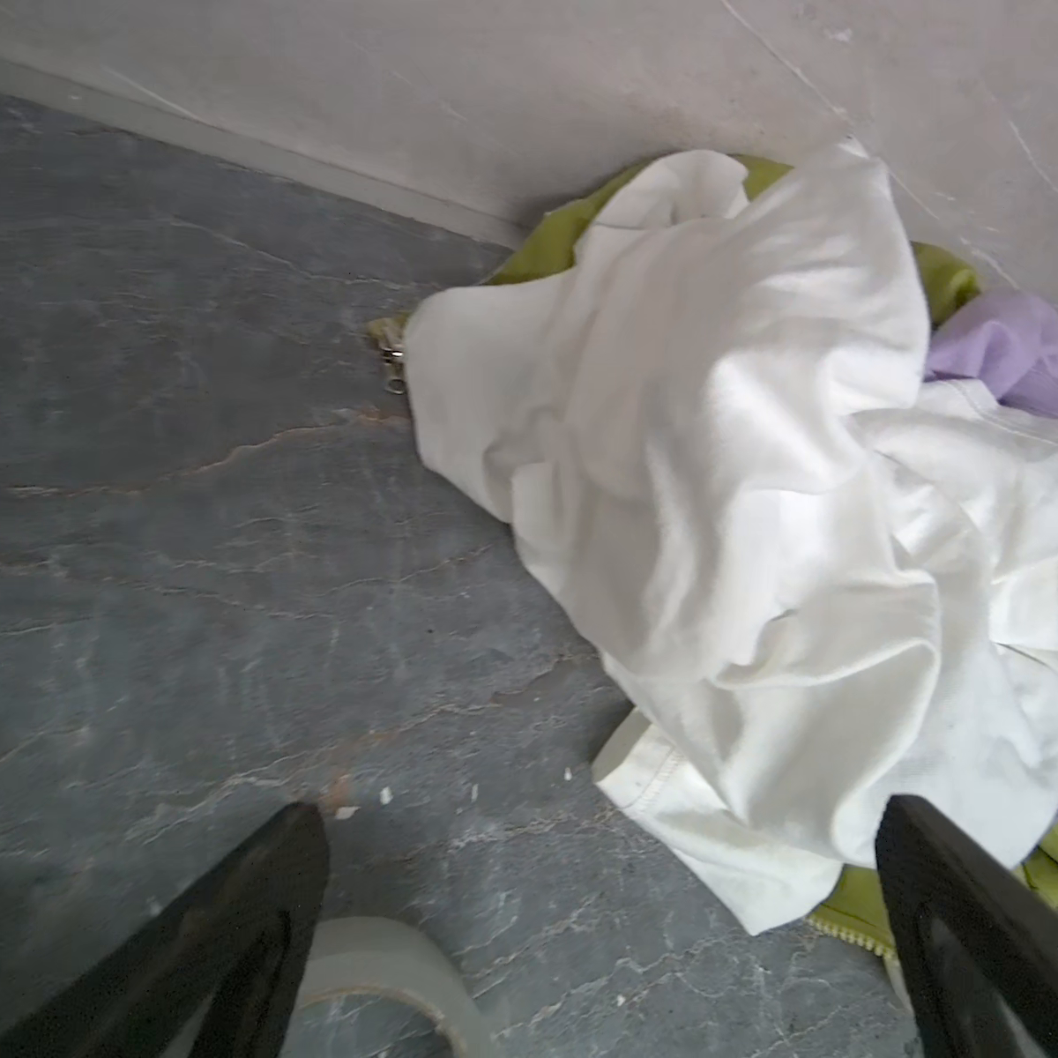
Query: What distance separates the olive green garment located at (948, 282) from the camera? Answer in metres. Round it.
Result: 0.32 metres
